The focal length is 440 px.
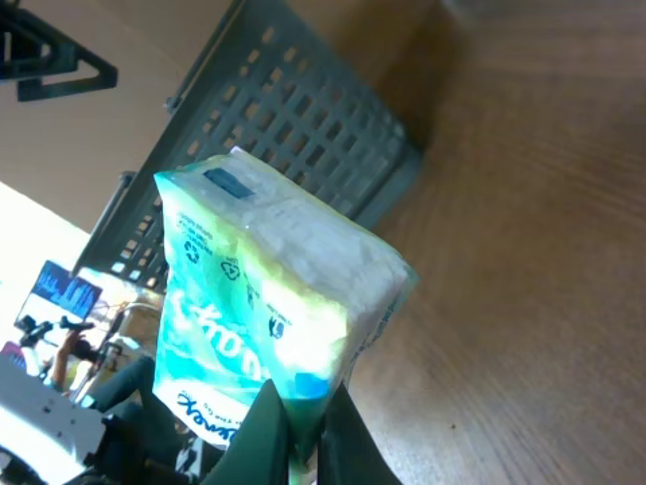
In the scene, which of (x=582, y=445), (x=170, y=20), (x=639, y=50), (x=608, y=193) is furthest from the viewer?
(x=170, y=20)

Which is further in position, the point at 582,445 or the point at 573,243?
the point at 573,243

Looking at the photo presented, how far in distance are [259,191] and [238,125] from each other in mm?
384

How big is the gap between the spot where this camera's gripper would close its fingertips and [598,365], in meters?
0.229

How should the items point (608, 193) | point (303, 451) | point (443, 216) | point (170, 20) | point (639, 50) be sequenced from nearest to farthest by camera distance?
point (303, 451)
point (608, 193)
point (639, 50)
point (443, 216)
point (170, 20)

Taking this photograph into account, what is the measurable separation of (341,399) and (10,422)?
0.449 meters

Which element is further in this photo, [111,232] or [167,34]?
[167,34]

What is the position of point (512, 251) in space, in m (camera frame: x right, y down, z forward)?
(0.150, 0.007, 0.354)

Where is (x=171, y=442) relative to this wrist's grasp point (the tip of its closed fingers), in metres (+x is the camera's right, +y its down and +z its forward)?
(-0.178, 0.206, 0.421)

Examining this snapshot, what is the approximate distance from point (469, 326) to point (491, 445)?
9.2 cm

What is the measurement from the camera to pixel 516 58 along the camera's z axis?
514mm

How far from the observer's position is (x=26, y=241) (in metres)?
2.315

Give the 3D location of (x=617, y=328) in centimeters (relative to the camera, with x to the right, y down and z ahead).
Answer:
(16.8, 4.9, 25.7)

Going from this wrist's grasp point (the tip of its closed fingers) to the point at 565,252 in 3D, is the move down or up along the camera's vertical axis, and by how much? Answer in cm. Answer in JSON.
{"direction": "up", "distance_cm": 2.7}

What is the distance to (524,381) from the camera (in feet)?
0.933

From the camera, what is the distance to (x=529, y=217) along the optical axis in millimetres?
359

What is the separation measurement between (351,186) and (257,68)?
178mm

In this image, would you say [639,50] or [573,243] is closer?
[573,243]

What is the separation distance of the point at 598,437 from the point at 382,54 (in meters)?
0.928

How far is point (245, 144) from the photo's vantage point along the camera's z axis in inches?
18.92

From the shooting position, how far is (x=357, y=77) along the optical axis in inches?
19.94

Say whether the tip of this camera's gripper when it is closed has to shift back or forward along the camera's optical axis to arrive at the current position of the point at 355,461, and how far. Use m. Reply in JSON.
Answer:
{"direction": "back", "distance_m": 0.034}

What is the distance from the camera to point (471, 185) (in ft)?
1.465

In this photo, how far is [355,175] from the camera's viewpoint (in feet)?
1.752

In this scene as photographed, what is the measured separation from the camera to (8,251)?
7.542ft

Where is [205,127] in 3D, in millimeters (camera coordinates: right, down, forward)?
(-126, -123, 460)

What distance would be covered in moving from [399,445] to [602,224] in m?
0.215
